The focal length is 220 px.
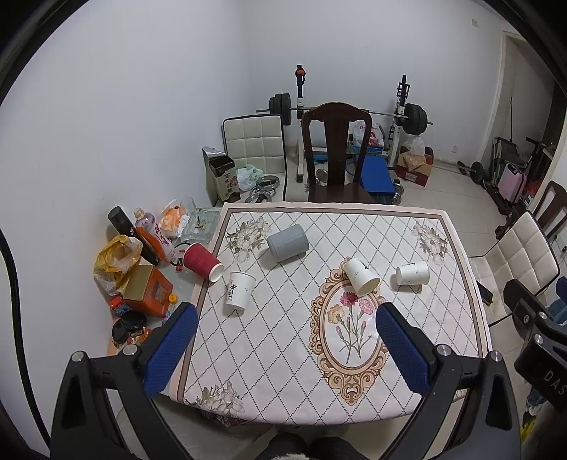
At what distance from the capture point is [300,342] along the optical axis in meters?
0.494

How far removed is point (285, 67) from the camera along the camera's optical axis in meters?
1.649

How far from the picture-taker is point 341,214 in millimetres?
757

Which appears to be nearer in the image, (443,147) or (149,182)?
(149,182)

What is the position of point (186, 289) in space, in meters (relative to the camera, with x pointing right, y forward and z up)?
(-0.307, 0.615, -0.155)

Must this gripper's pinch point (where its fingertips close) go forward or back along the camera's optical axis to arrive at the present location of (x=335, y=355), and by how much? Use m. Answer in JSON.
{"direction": "forward", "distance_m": 0.334}

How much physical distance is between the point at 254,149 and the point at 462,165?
2.826 meters

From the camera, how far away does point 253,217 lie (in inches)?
30.74

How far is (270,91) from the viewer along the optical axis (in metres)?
1.855

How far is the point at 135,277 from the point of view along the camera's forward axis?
0.507m

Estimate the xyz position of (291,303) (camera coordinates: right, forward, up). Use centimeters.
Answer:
(1.6, 56.7, -17.1)

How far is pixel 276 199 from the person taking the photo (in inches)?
51.42

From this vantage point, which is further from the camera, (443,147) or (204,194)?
(443,147)

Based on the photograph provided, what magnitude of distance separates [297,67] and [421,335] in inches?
84.24

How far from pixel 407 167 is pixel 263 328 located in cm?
217.1

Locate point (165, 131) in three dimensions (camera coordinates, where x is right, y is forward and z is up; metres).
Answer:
(-0.511, 0.743, 0.463)

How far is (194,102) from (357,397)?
137.4cm

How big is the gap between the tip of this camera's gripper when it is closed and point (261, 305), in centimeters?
46.4

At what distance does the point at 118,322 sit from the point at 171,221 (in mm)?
418

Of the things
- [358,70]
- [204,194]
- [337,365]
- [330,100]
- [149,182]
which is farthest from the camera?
[330,100]

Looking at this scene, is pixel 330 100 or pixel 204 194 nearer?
pixel 204 194

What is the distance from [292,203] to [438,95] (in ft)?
7.827

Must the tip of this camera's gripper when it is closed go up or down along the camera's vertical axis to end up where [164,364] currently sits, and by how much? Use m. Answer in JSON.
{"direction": "down", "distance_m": 0.022}

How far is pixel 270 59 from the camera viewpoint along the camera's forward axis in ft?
5.170

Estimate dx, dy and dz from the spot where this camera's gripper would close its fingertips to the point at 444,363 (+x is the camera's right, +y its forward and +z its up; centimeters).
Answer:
(6.3, -7.3, -1.4)

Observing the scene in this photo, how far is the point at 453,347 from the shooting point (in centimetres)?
41.4

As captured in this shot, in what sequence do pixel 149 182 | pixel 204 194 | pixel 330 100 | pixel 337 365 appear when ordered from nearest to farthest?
1. pixel 337 365
2. pixel 149 182
3. pixel 204 194
4. pixel 330 100
